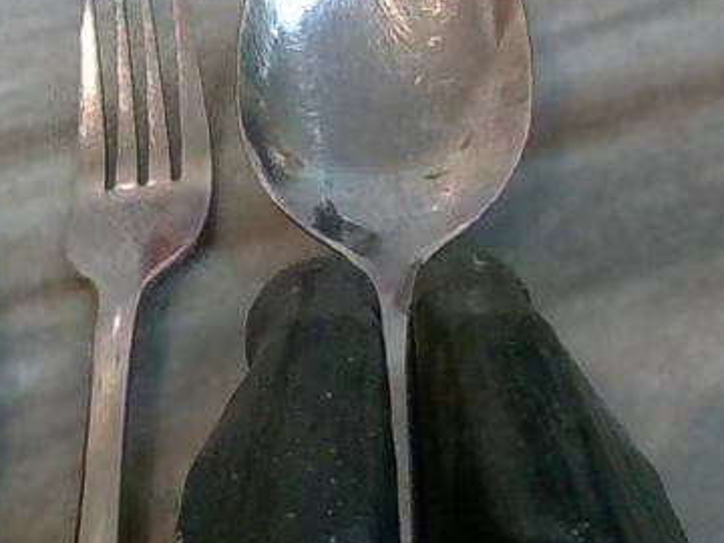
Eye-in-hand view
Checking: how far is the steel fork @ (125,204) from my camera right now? 11.4 cm
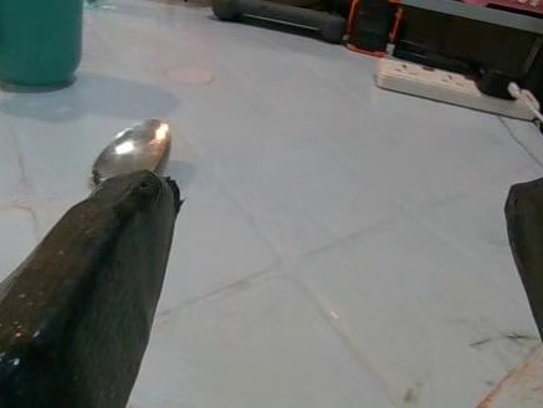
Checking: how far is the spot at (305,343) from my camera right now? 22.0 cm
